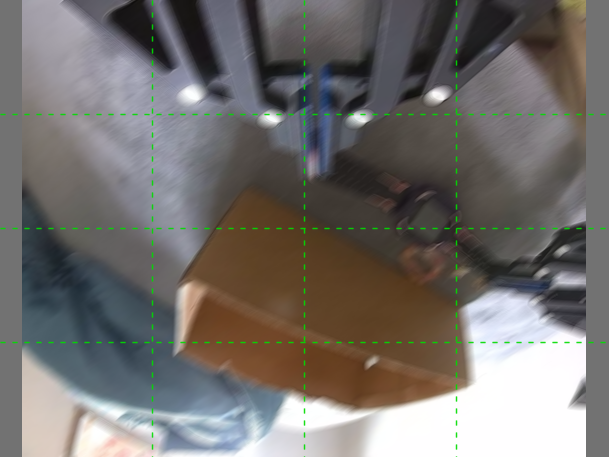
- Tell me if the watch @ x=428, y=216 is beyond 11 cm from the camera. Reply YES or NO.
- YES
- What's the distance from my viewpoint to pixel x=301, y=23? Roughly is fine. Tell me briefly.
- Maybe 12 cm.
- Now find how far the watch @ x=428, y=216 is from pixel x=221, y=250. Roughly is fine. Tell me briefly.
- 15 cm or so.
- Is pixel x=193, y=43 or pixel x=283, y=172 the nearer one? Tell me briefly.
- Pretty sure it's pixel x=193, y=43.
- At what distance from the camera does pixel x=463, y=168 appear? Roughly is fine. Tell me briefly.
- Estimated at 16 cm.
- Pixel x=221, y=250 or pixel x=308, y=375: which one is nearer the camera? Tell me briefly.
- pixel x=221, y=250
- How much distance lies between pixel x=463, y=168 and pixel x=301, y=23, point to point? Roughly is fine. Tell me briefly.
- Roughly 15 cm in a straight line.
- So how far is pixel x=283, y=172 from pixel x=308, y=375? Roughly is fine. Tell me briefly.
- Straight line: 30 cm.
